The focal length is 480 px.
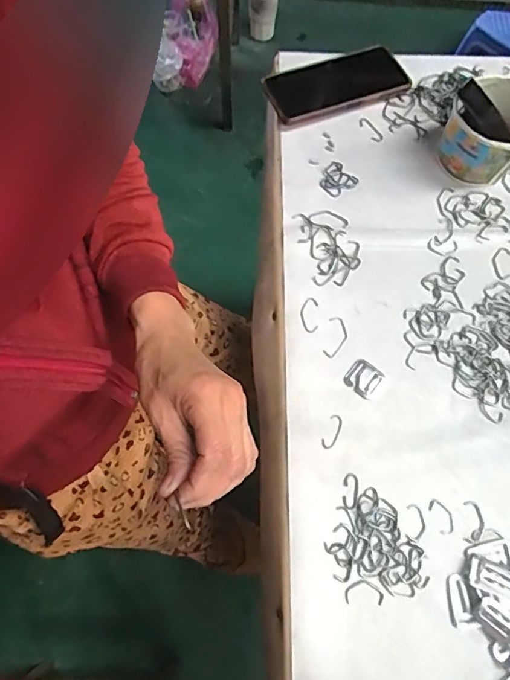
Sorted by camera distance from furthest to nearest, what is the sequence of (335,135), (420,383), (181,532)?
(181,532) > (335,135) > (420,383)

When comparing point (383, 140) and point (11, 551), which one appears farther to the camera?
point (11, 551)

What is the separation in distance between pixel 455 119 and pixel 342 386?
0.963 feet

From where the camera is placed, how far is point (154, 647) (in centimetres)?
104.9

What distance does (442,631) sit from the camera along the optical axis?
0.400 m

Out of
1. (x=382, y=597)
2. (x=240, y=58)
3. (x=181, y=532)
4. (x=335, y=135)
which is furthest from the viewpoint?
(x=240, y=58)

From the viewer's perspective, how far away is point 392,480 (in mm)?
440

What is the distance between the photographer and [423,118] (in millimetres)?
574

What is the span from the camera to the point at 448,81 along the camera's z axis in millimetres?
588

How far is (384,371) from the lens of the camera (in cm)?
47.6

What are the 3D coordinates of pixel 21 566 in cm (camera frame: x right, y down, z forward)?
(-54.8, 53.2, 112.4)

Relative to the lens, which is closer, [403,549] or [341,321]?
[403,549]

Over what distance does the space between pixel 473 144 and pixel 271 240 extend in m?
0.226

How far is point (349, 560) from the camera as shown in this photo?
418 millimetres

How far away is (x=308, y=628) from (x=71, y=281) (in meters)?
0.338

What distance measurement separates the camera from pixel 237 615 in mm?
1099

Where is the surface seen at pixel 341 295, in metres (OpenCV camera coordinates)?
(0.091, -0.047, 0.502)

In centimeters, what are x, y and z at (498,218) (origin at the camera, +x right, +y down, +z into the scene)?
(27.0, -13.5, 53.1)

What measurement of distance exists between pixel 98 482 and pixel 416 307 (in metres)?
0.376

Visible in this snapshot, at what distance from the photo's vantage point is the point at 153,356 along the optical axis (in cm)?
32.3

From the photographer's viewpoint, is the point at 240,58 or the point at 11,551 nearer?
the point at 11,551

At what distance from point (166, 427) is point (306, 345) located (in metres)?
0.213

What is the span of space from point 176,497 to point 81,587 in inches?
40.60
